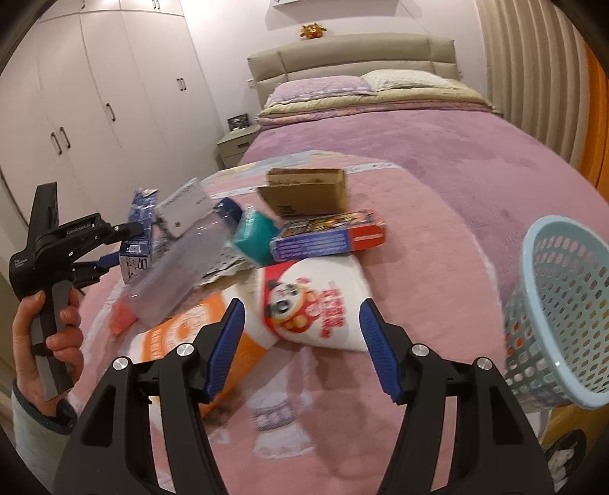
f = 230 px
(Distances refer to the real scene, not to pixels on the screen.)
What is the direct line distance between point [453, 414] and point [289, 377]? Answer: 118 mm
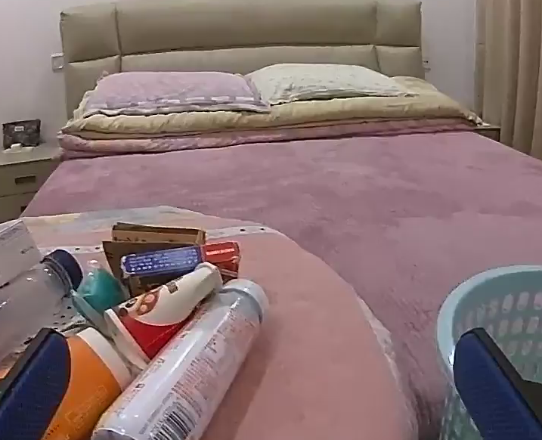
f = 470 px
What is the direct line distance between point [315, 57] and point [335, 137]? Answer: 661 mm
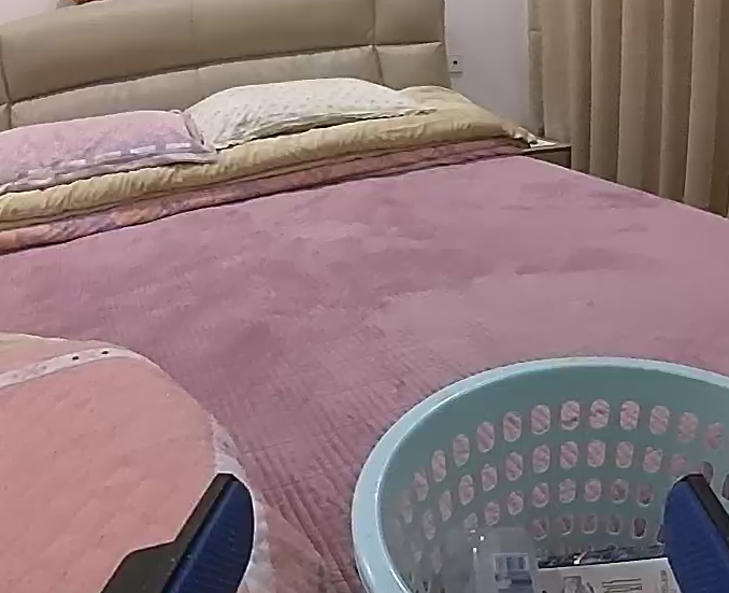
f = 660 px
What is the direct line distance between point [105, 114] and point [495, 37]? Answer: 1572 mm
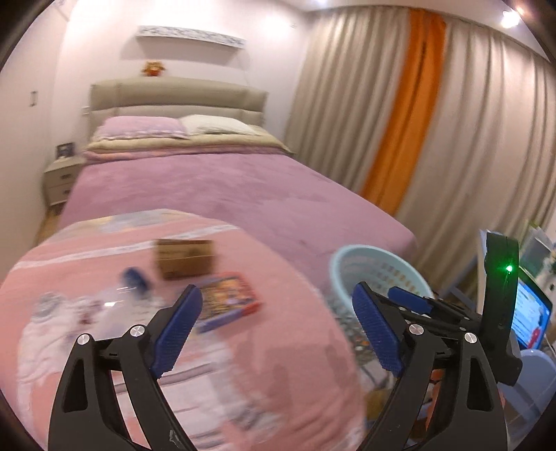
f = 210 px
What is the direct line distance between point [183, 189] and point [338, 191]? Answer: 967 mm
